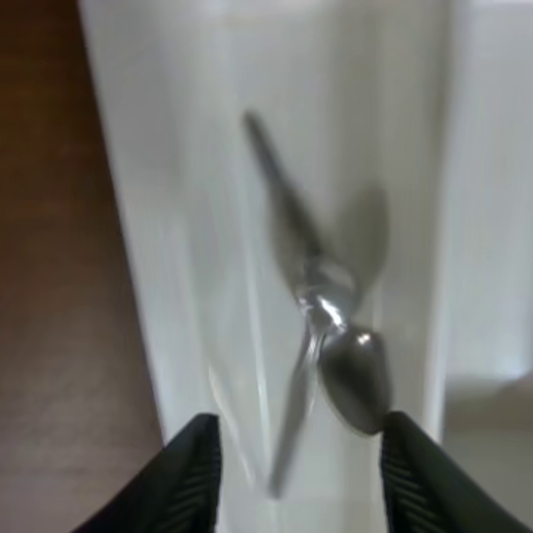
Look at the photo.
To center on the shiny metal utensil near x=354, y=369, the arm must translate right.
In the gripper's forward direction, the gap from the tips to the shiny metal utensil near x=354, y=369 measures 3.9 in.
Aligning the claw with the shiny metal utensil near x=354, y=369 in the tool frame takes 0.9 in right and 2.4 in down.
